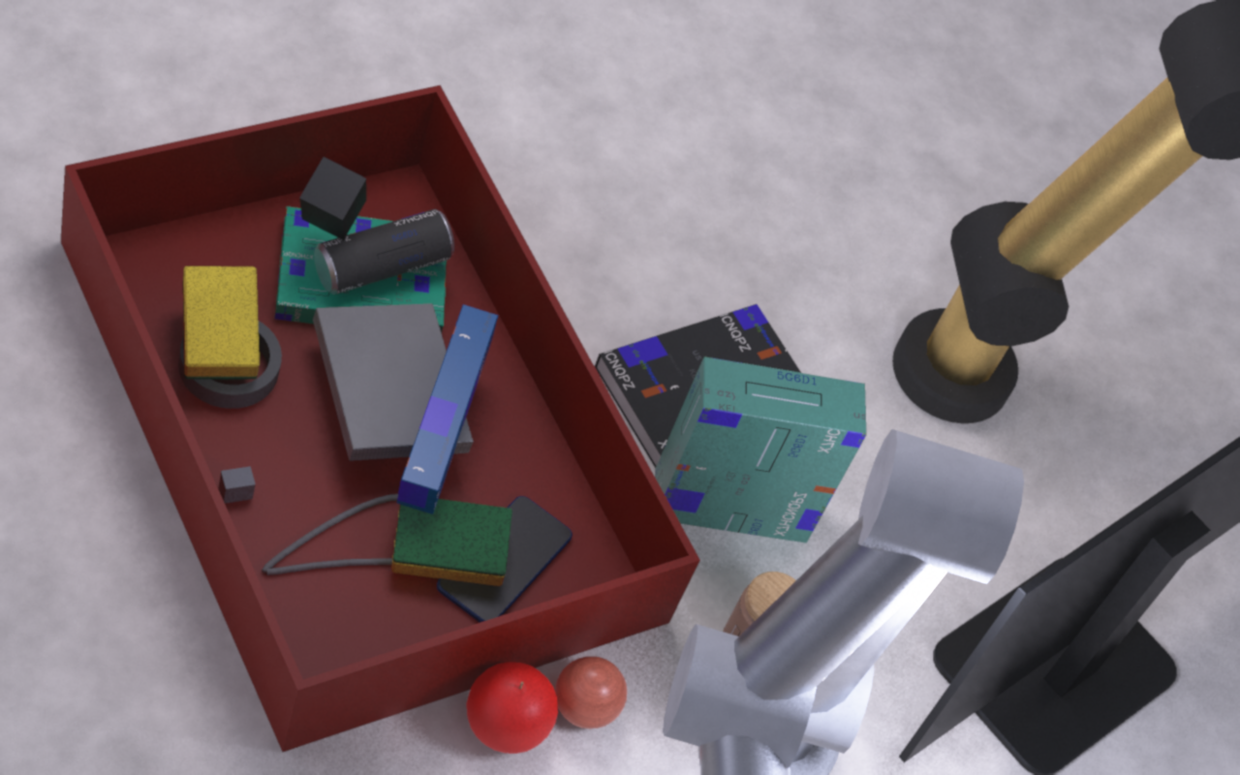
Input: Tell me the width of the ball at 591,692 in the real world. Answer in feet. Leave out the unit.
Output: 0.2
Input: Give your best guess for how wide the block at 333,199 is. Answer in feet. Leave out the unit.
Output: 0.2
